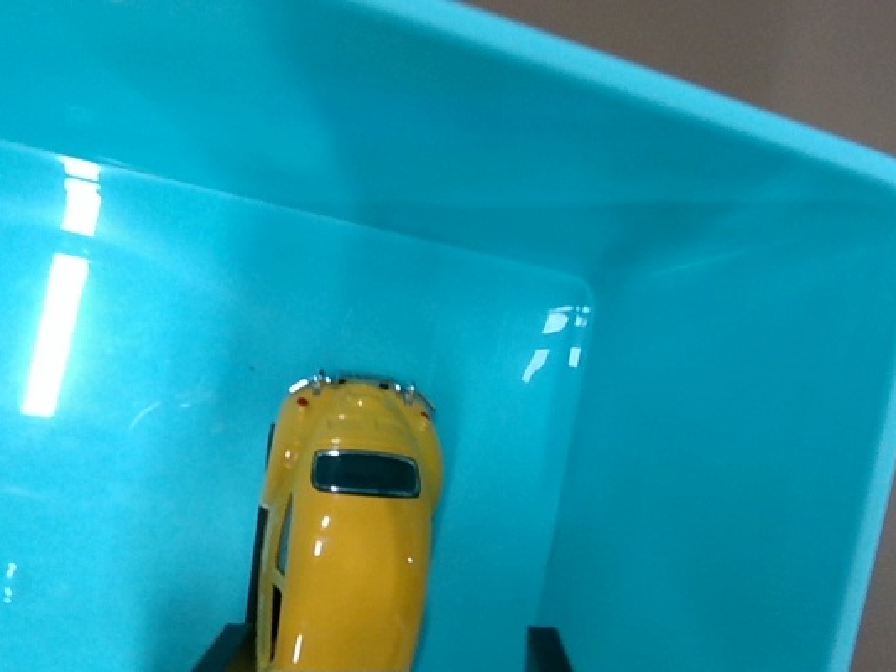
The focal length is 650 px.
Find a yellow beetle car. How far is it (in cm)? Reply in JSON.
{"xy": [348, 578], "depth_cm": 15.0}
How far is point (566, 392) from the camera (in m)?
0.198
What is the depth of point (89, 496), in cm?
16.6
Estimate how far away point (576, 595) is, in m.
0.194
